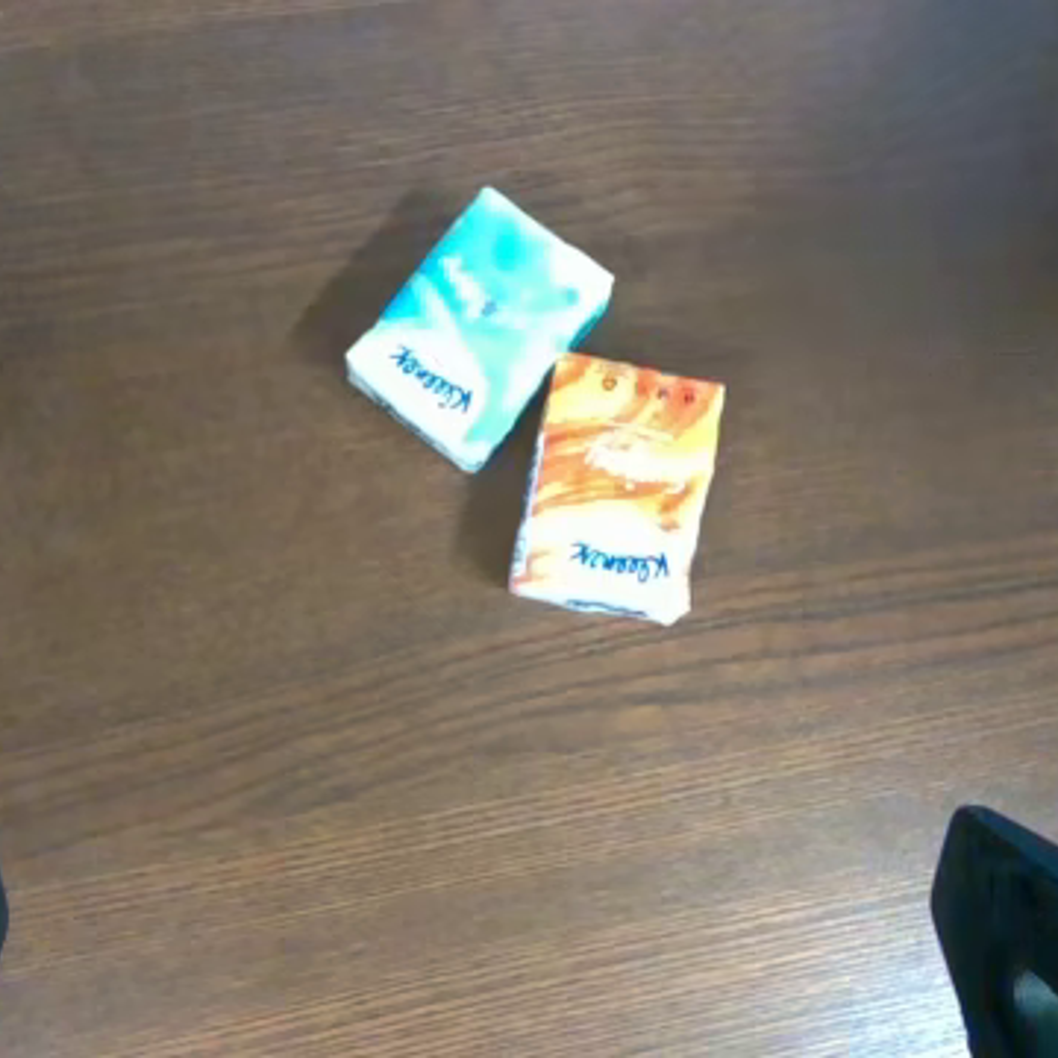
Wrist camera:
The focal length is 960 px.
the small orange snack packet width (real) (centimeters)	5.1
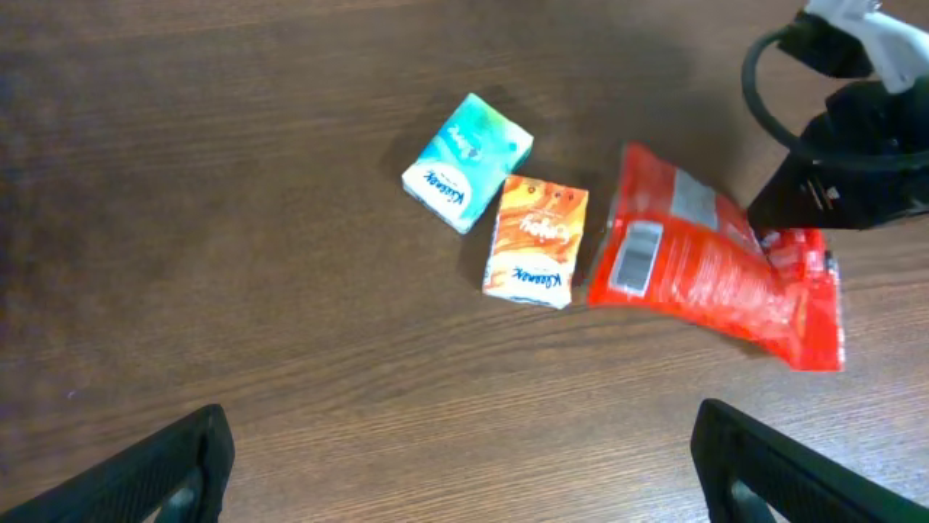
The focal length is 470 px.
the barcode located at <633, 266> width (real) (centimeters)	2.1
